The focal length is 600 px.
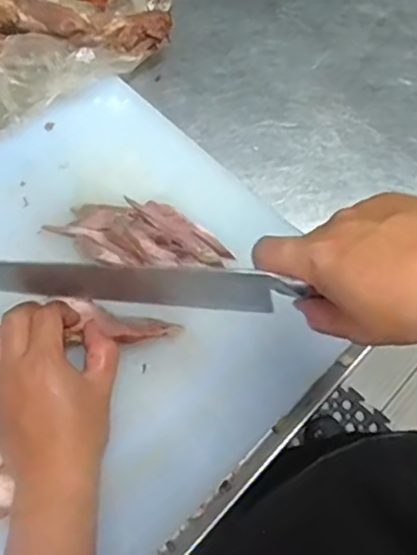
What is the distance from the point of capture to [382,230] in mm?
322

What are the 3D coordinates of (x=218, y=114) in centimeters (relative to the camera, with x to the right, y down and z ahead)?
(1.0, -16.1, 58.4)

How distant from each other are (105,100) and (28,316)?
22.8 centimetres

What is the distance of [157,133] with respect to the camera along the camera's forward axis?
1.741ft

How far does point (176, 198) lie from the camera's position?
1.700 feet

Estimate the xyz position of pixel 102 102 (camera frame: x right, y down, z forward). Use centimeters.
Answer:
(-9.8, -16.3, 54.0)

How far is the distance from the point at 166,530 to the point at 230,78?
1.363 ft

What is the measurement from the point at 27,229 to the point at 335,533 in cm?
32.9

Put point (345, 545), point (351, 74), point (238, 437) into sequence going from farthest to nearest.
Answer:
point (351, 74) → point (238, 437) → point (345, 545)

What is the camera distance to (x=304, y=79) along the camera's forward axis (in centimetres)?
59.8

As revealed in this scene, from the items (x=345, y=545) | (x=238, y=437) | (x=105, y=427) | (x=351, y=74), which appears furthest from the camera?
(x=351, y=74)

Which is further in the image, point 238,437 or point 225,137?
point 225,137

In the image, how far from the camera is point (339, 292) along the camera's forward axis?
0.324m

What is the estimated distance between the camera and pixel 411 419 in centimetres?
136.1

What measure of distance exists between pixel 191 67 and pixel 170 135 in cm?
10.9

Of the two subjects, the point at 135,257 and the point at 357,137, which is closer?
the point at 135,257

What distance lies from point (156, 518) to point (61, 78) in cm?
37.1

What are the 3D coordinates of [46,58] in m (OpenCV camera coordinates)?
(-0.145, -0.197, 0.513)

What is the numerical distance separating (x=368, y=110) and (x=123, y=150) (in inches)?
9.60

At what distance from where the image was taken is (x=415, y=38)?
2.032 ft

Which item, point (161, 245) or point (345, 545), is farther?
point (161, 245)

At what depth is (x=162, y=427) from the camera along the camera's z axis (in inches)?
18.28

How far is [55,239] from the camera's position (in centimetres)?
49.3
